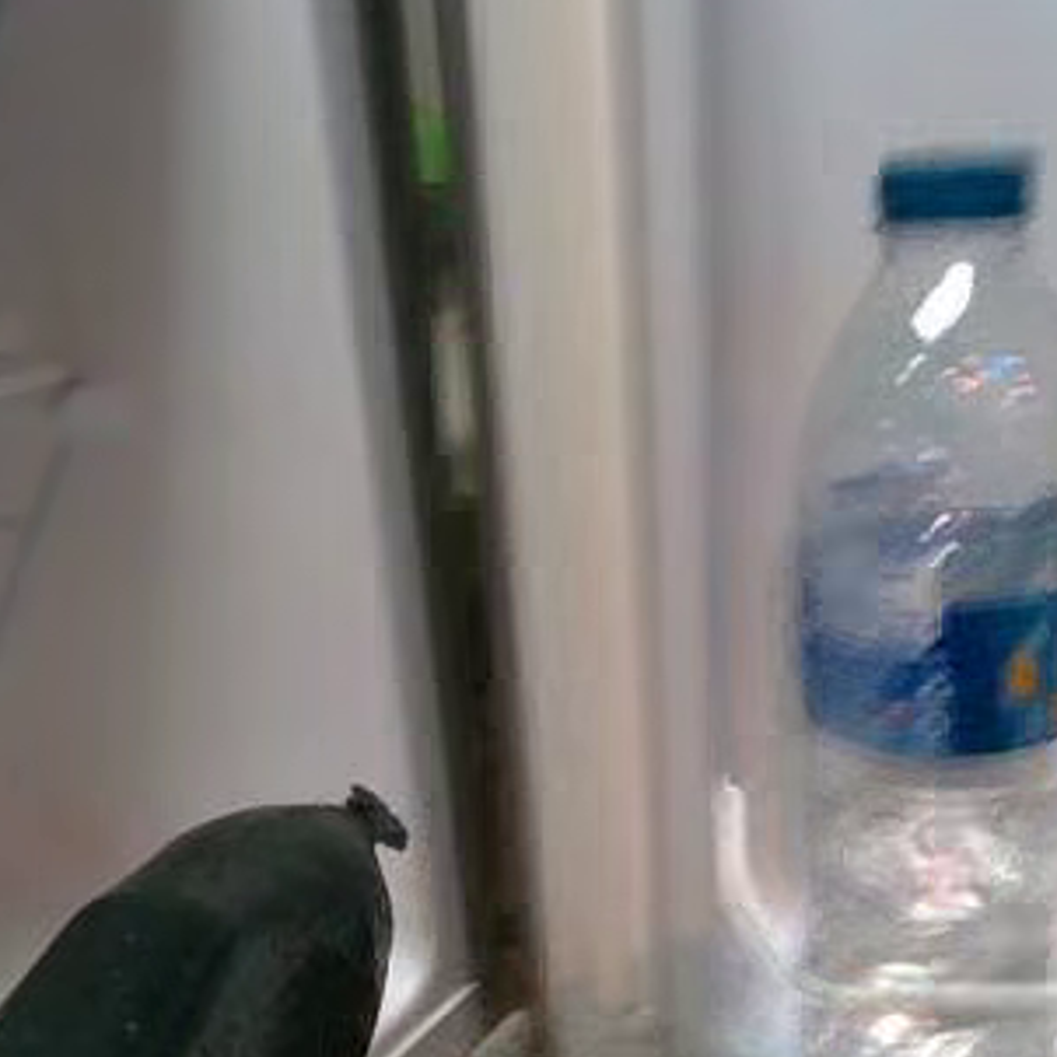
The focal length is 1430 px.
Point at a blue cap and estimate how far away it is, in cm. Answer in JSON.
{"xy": [932, 183], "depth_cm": 23.1}
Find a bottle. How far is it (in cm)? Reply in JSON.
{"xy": [946, 544], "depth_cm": 26.6}
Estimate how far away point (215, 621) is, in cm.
42.6
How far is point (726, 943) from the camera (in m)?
0.39
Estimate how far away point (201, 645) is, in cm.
43.3
